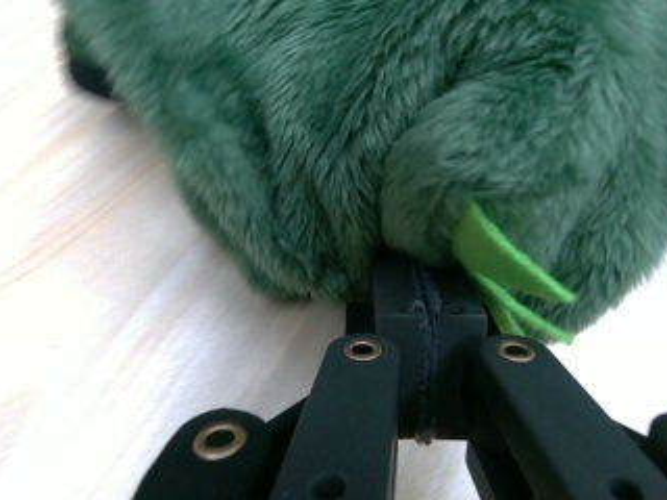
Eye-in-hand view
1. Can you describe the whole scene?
A dark green, furry plush item fills the upper part of the view, with bright green pointed pieces sticking out near its lower edge. Black gripper parts with brass-coloured ringed holes reach up to it from the bottom. Underneath is a light surface with a wood grain, brightly lit.
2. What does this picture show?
A black robot gripper is right up against a fuzzy dark green plush item with bright green felt-like pieces, on a pale wood-grain surface.
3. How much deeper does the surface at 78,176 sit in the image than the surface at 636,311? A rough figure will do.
2 centimetres
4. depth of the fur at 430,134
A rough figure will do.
9 centimetres
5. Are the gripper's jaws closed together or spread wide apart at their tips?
The jaws look closed or nearly closed at their tips.
